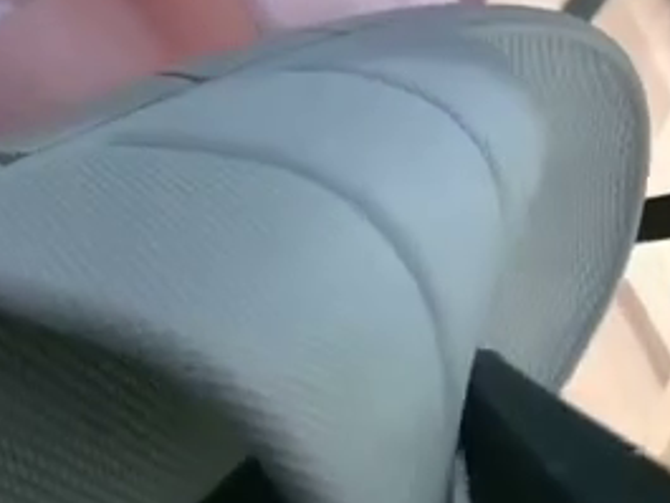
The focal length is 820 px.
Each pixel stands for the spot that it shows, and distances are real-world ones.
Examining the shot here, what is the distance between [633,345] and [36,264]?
0.275 metres

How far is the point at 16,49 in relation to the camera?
14.0 centimetres

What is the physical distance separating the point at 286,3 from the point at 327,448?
0.291 feet

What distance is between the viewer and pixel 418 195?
0.305 ft

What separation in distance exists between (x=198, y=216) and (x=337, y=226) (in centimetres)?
1.4

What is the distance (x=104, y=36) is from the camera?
0.142m

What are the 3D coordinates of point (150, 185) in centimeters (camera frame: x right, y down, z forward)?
(-1.9, -0.7, 8.6)

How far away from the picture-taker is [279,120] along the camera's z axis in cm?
9.4

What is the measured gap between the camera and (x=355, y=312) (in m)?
0.082

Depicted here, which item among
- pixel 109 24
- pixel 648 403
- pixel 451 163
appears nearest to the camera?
pixel 451 163

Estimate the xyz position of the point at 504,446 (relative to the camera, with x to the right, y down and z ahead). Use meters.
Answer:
(0.017, 0.020, 0.084)

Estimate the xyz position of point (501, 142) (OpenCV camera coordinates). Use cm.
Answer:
(2.2, -1.5, 10.9)

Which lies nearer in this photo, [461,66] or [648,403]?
[461,66]

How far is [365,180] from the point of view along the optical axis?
0.292ft

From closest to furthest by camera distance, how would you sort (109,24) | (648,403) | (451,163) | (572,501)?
(572,501) < (451,163) < (109,24) < (648,403)

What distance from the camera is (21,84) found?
0.141 m

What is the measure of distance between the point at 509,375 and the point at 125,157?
1.98 inches

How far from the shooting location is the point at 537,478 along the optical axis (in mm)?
75

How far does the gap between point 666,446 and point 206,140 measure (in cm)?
28.8

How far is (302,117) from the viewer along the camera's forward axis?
3.73 inches

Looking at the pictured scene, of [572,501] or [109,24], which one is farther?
[109,24]

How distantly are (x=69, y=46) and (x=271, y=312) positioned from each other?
3.38 inches

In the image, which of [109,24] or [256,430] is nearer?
[256,430]
